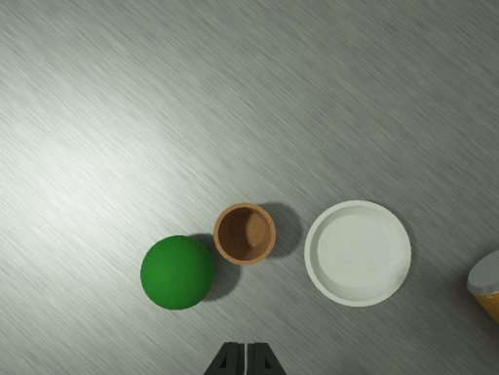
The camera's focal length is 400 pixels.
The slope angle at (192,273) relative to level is 34 degrees.
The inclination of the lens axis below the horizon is 88 degrees.
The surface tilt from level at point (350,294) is 58 degrees.
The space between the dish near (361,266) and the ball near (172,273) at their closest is 72 millimetres.
